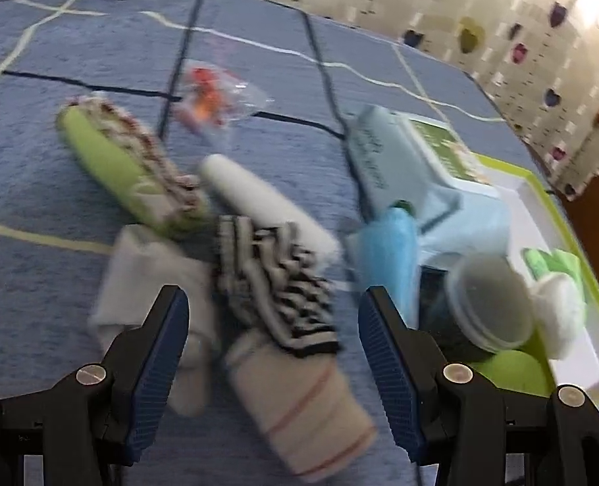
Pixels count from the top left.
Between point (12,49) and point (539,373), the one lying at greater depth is point (12,49).
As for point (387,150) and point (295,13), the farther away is point (295,13).
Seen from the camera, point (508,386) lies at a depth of 7.6 inches.
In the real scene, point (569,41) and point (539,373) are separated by 35.6 inches, point to point.
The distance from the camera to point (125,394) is 2.8 inches.
